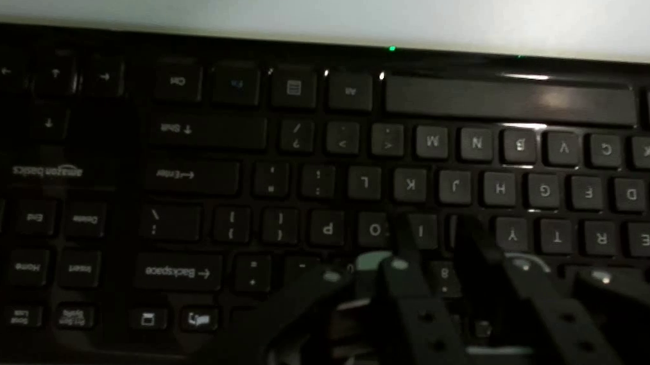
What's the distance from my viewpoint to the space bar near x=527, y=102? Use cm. 20.4 centimetres
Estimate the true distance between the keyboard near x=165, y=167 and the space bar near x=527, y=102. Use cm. 15.4 centimetres
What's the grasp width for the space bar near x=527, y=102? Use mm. 17 millimetres
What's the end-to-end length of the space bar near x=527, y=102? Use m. 0.110 metres
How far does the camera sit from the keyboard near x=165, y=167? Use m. 0.188 metres
